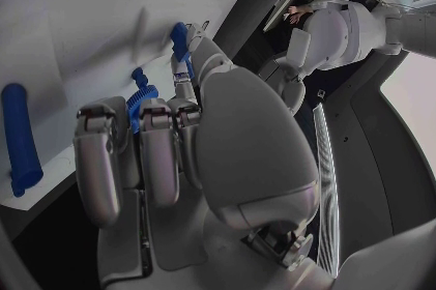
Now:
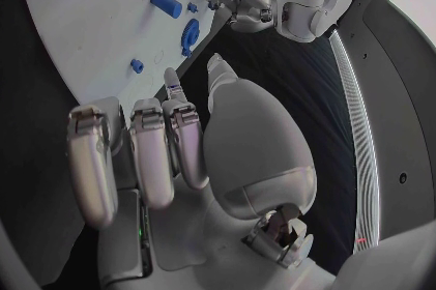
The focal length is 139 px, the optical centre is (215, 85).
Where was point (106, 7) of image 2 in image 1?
out of view
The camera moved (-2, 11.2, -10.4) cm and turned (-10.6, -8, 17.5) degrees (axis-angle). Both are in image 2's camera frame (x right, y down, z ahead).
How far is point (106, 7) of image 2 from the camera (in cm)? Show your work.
Same point in image 1: out of view, so can't triangulate
Depth by eye ~ 9.5 cm
